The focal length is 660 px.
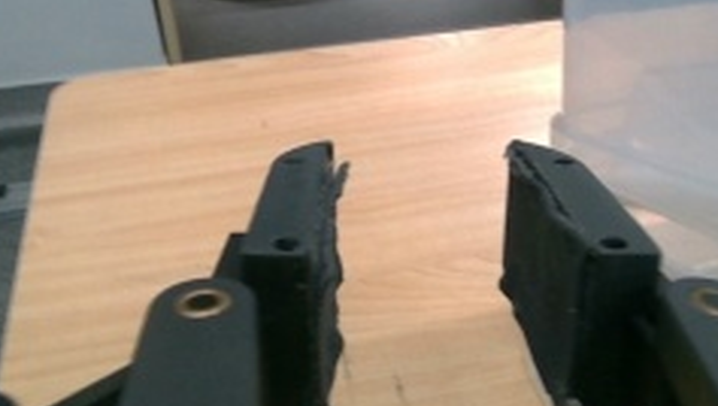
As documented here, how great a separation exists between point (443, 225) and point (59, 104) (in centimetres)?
27.6

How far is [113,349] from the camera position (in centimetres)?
30.2

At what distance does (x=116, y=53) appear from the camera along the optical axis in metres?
1.424

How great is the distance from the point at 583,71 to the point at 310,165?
143mm

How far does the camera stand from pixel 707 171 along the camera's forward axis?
0.602ft

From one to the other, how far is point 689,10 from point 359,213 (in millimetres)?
223

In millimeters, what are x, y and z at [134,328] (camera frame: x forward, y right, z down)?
(311, -105, 59)

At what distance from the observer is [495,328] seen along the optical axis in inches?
12.41

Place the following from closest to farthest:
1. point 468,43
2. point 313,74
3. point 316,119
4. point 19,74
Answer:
point 316,119
point 313,74
point 468,43
point 19,74

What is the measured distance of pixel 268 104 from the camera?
44.9 centimetres

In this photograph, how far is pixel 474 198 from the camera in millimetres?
382

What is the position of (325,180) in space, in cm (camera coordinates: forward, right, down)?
(9.5, -0.5, -0.3)

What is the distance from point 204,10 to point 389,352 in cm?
170.6

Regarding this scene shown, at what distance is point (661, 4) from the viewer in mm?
181

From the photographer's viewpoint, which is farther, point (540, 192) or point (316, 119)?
point (316, 119)

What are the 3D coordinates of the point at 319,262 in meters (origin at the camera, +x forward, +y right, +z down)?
(0.079, -0.005, 0.007)

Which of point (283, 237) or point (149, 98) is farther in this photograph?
point (149, 98)

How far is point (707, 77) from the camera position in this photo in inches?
7.00

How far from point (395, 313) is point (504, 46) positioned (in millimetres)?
280

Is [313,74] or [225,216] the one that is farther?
[313,74]

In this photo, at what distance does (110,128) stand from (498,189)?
0.822 feet

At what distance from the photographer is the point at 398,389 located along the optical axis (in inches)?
11.43

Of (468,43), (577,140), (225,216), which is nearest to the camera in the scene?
(577,140)
